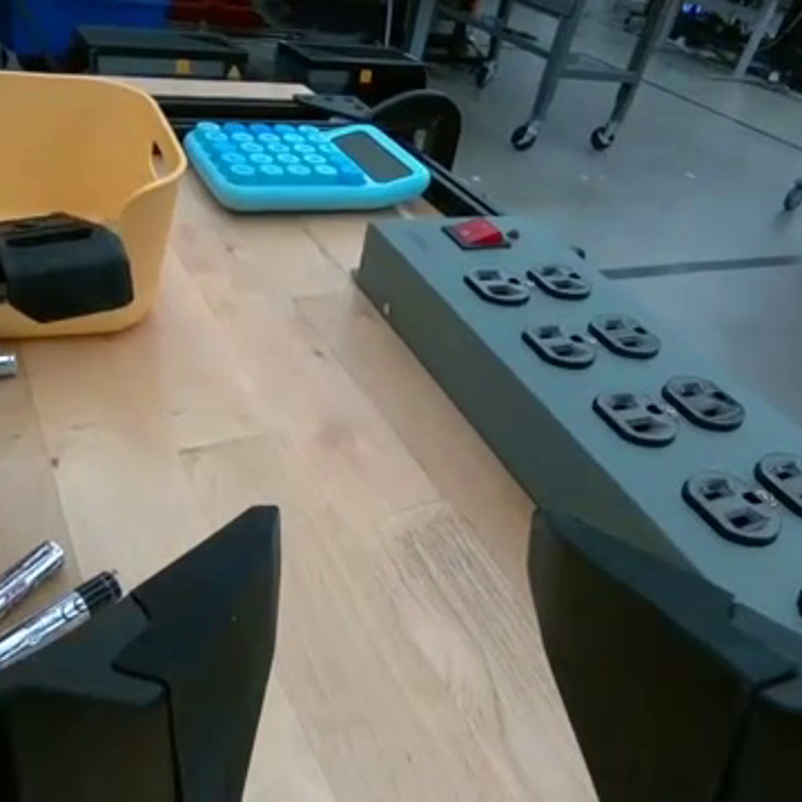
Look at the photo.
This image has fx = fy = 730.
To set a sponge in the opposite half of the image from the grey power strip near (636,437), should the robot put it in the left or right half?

left

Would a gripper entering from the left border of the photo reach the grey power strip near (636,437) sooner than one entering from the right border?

no

